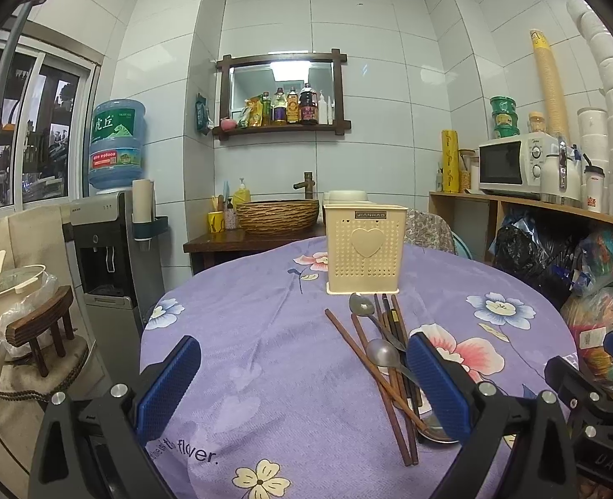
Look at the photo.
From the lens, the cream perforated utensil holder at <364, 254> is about 426 mm away.
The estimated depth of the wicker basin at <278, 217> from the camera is 1025 mm.
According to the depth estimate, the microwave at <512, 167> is 776 mm from the camera.
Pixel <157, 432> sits 56 mm from the camera.
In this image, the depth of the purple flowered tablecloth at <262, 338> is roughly 310 mm.
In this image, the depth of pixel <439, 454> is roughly 126 mm.
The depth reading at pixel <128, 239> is 811 mm.
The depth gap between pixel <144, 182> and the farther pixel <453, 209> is 628 mm.
